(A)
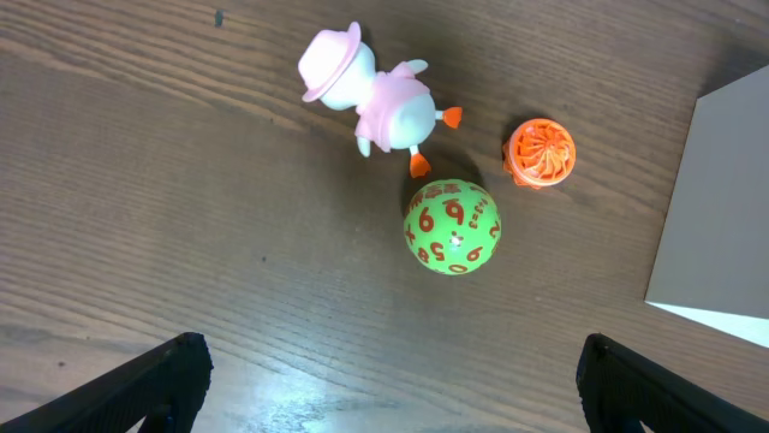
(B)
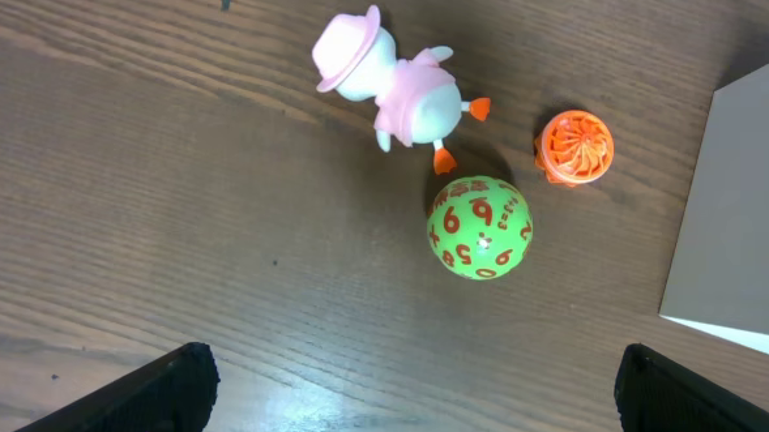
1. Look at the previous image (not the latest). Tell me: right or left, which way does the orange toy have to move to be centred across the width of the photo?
left
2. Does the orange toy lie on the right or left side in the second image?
right
